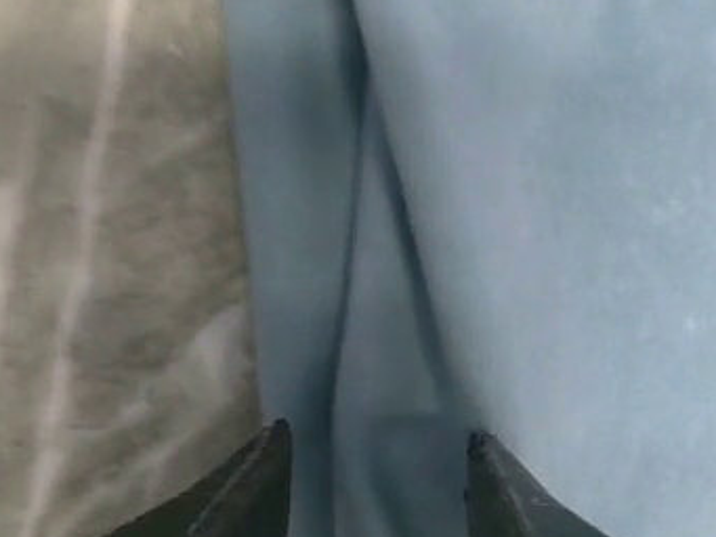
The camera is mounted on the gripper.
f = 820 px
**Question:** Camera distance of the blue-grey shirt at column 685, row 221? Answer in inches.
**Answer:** 7

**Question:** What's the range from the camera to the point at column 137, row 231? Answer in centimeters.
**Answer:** 15

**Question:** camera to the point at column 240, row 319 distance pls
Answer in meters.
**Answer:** 0.16

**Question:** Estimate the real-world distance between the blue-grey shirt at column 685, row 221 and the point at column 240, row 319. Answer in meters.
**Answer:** 0.11

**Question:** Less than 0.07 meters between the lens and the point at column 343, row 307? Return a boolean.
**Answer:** False

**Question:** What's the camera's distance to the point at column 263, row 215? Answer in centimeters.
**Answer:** 15

